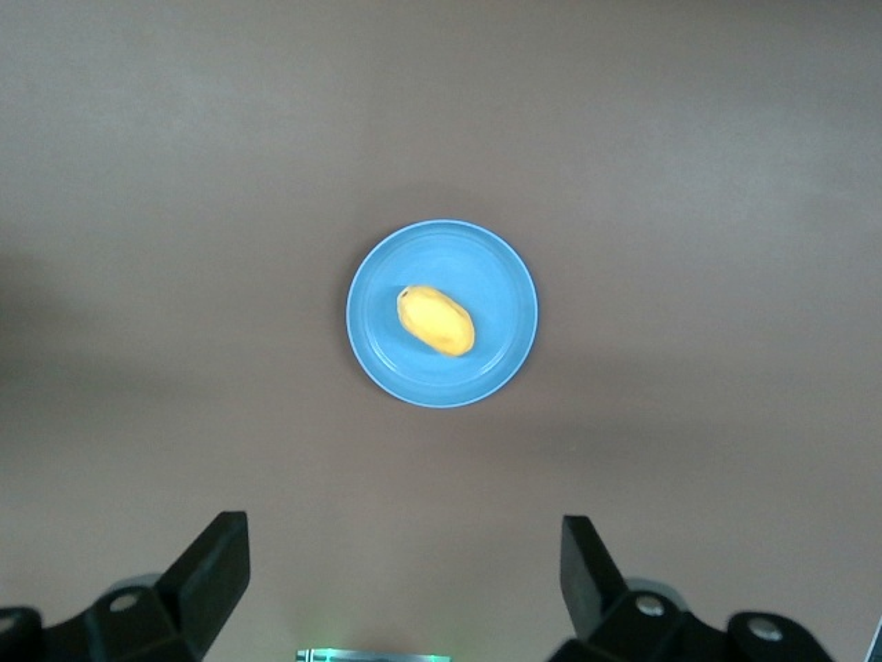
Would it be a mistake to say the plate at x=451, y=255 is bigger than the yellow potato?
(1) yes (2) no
2

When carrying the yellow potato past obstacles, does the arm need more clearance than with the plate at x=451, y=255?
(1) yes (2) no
2

